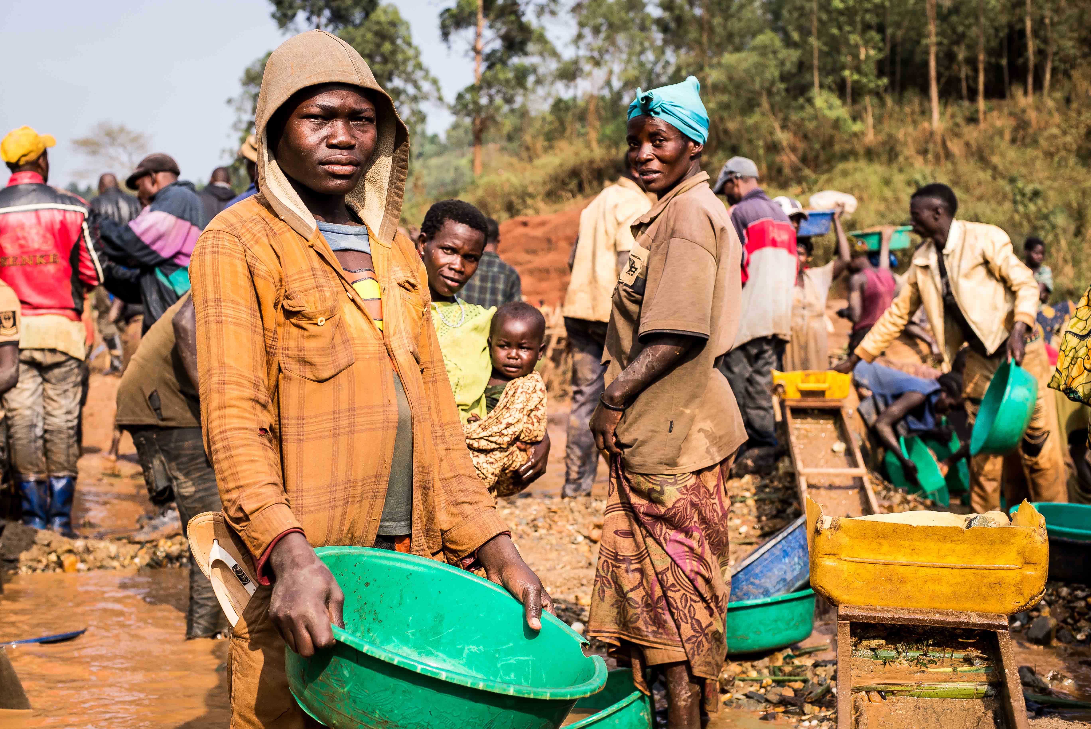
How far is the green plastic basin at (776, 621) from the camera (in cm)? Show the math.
Edge pixels: (727, 629), (813, 615)
Actual size ≈ 36.5 cm
Size in pixels = √((813 − 727)² + (629 − 615)²) = 87 px
Focal length ≈ 920 px
Distance from the camera = focal length × actual size ÷ size in pixels = 920 × 36.5 ÷ 87 = 386.0 cm
